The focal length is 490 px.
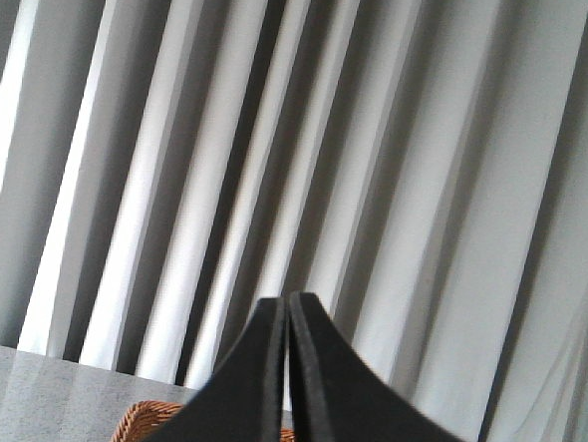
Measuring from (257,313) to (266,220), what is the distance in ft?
2.352

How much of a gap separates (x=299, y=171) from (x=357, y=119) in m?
0.128

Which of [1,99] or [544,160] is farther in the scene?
[544,160]

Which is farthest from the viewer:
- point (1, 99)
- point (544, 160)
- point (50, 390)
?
point (544, 160)

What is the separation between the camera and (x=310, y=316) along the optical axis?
0.325 feet

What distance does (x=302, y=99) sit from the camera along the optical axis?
794 mm

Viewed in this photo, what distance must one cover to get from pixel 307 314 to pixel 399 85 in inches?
30.19

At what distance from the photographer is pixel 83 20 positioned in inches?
30.39

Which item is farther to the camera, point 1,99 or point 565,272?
point 565,272

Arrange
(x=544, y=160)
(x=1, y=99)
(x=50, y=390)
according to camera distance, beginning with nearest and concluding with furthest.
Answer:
(x=50, y=390)
(x=1, y=99)
(x=544, y=160)

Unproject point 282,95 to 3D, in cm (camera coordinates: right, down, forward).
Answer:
(-1.8, -20.1, 77.8)

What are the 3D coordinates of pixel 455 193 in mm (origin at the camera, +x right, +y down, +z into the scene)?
(280, -48, 846)

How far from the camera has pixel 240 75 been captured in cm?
78.3

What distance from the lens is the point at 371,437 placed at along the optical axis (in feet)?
0.206

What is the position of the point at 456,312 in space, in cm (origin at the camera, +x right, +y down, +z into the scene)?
(28.0, 15.7, 84.9)

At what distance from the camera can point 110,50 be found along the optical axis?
29.58 inches

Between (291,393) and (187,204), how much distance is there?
0.721 metres

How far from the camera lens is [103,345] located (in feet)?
2.633

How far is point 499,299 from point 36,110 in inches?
31.80

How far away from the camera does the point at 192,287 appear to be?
0.813m

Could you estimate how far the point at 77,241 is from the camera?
78.5cm

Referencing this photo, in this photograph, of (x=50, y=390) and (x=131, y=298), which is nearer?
(x=50, y=390)

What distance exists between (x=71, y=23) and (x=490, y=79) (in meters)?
0.686
